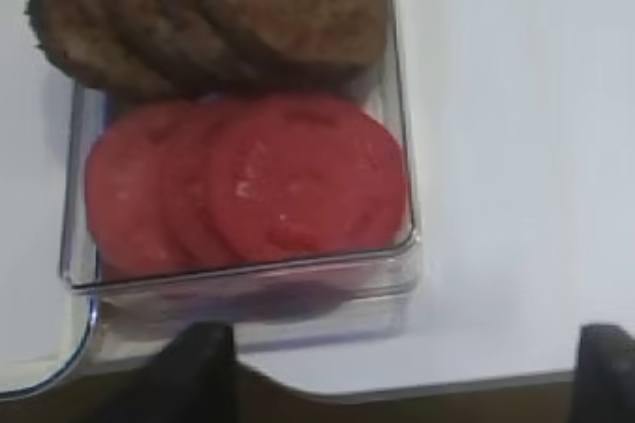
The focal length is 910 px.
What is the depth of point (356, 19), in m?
0.38
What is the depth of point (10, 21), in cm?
44.0
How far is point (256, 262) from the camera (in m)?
0.33
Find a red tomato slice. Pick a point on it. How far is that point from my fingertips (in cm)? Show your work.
Where the fingertips would meet: at (403, 390), depth ≈ 12.2 cm
Red tomato slice: at (303, 173), depth ≈ 35.7 cm
Ahead = object depth - fingertip depth = 35.7 - 12.2 = 23.5 cm
Right of the fingertips ≈ -4.0 cm
Down from the fingertips ≈ -3.6 cm
Total distance = sqrt(ahead^2 + right^2 + down^2) = sqrt(23.5^2 + (-4.0)^2 + (-3.6)^2) = 24.1 cm
